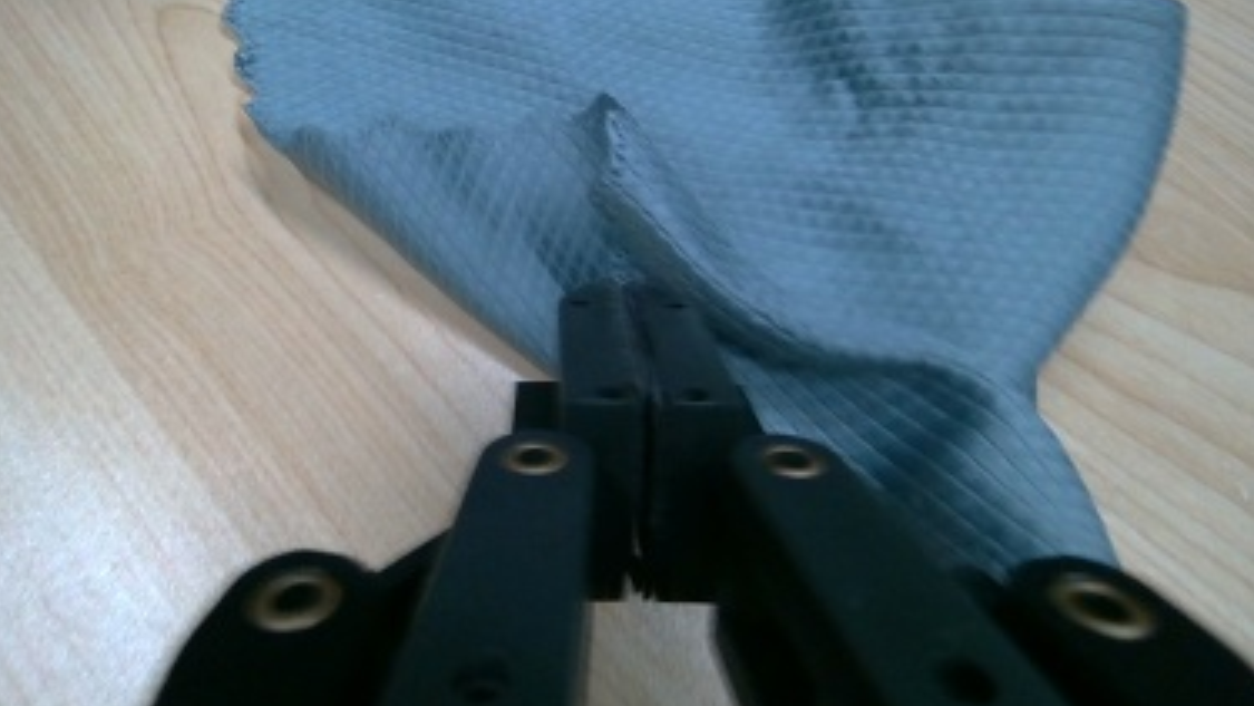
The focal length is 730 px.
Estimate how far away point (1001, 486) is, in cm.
9.0
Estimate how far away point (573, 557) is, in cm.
5.9
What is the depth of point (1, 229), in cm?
12.3
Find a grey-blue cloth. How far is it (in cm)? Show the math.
Pixel: (820, 118)
Opposite edges: (268, 138), (1112, 262)
Apparent size = √((1112 - 268)² + (262 - 138)²) = 853 px
Physical size ≈ 14.3 cm
Depth = focal length · physical size / apparent size = 730 · 14.3 / 853 = 12.2 cm
